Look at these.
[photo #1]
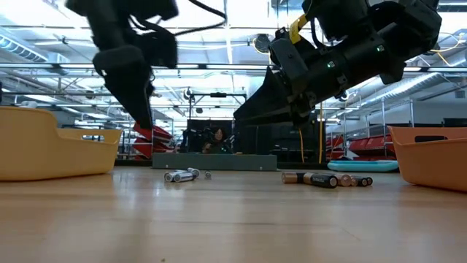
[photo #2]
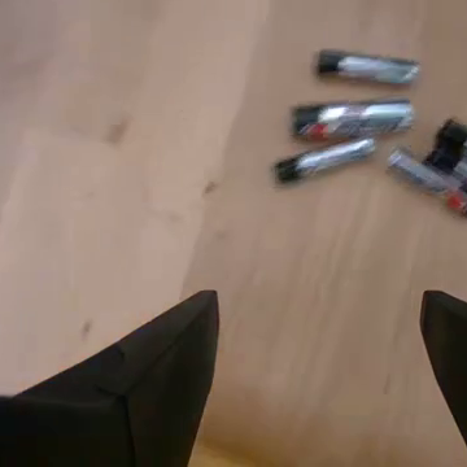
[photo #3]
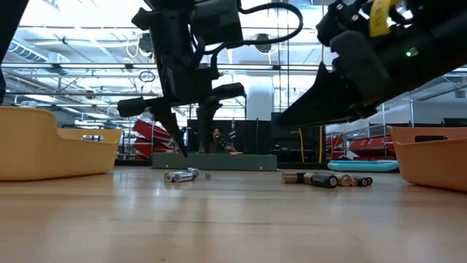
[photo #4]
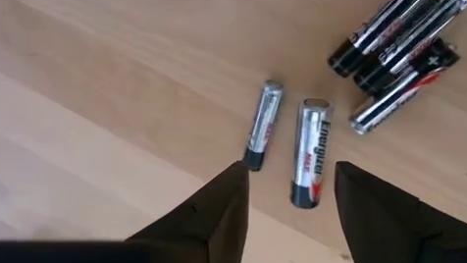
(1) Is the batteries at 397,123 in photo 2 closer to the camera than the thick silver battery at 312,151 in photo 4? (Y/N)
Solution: N
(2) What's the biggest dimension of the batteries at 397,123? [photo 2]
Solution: Around 50 millimetres
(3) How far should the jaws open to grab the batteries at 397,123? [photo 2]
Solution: Around 14 millimetres
